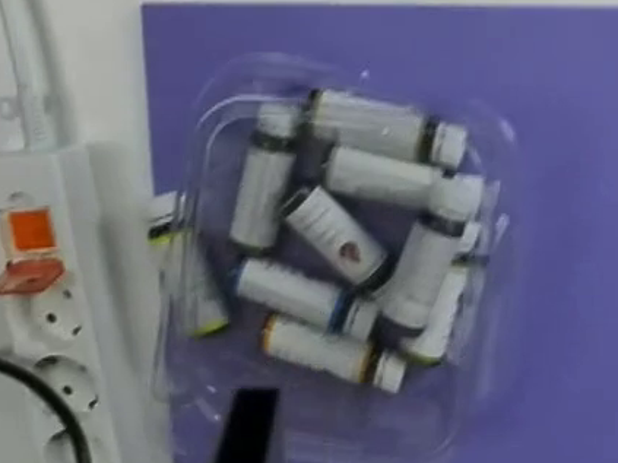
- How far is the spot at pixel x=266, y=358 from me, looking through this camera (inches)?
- ~23.1 inches
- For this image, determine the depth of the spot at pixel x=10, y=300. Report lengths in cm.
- ~57.1 centimeters
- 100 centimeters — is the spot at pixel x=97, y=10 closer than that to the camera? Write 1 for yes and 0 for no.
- 1
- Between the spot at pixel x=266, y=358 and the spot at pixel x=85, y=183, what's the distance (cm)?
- ~13.4 centimeters
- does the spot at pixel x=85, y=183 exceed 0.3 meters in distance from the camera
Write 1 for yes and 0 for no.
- 1
